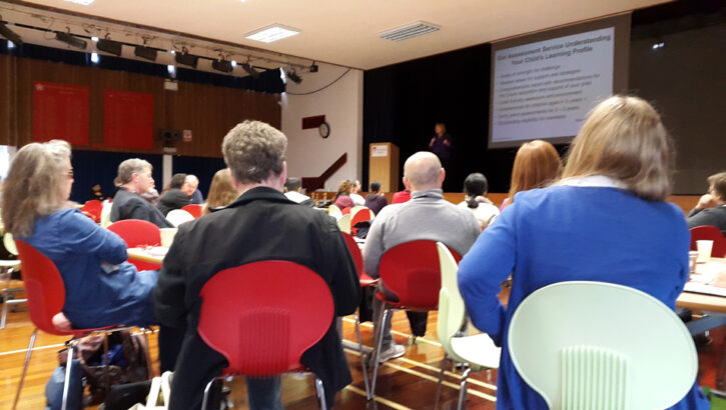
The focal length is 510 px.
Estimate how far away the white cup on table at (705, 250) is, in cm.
255.1
